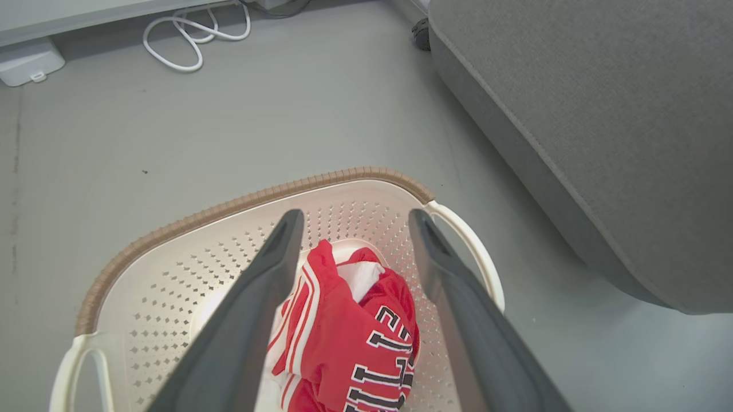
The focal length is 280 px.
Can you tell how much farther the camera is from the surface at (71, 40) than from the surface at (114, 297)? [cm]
27.0 cm.
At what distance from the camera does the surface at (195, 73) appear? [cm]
47.7 cm.
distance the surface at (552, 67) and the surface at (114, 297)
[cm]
46.7 cm.
